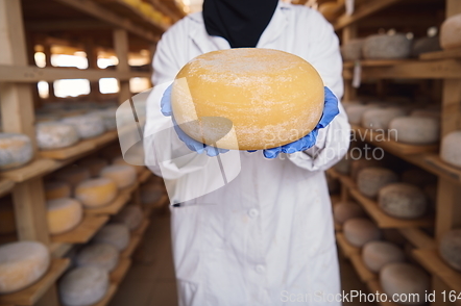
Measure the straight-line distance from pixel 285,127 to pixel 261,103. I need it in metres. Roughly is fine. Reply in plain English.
Somewhere around 0.06 m.

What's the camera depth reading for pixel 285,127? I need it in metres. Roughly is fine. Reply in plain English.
Depth: 0.69 m.

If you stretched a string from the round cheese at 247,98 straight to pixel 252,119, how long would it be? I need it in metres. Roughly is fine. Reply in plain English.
0.04 m or so.

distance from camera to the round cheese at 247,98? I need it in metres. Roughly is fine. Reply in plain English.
0.67 m.

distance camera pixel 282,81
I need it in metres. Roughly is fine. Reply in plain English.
0.68 m or so.

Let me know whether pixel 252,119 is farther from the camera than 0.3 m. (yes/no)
yes

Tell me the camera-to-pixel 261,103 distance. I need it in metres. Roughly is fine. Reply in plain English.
Approximately 0.67 m.

